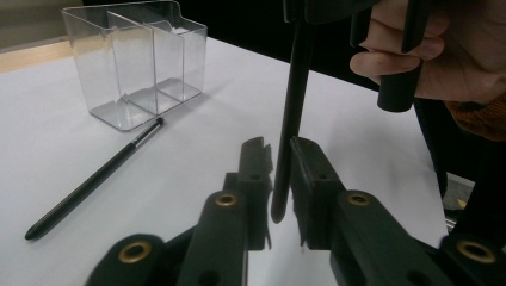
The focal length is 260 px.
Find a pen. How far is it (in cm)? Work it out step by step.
Pixel: (94, 179)
Opposite edges: (28, 238), (163, 123)
Apparent size = sqrt((163 - 28)^2 + (238 - 123)^2) = 177 px
Actual size ≈ 14.8 cm
Depth = focal length * actual size / apparent size = 260 * 14.8 / 177 = 21.7 cm
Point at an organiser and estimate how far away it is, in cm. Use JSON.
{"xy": [134, 58], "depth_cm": 22.5}
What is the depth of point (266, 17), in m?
0.736
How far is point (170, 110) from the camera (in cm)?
30.1
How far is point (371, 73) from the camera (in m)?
0.177
